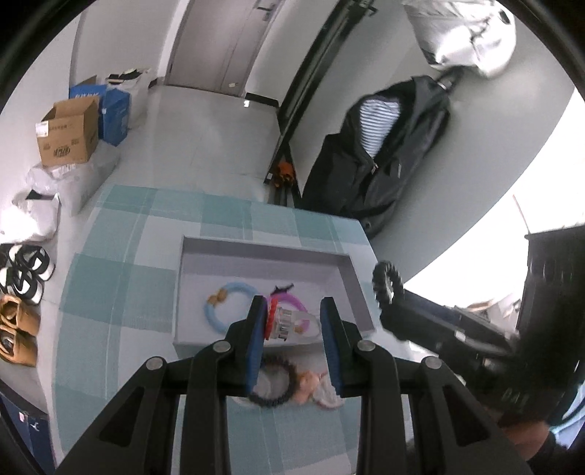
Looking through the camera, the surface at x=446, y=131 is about 13.7 in away.
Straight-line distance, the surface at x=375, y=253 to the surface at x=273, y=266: 14.8 in.
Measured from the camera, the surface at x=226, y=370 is 2.7 in away.
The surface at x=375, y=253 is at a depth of 21.2 in.
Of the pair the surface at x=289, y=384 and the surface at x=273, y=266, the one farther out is the surface at x=273, y=266.
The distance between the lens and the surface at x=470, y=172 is 12.0 in.
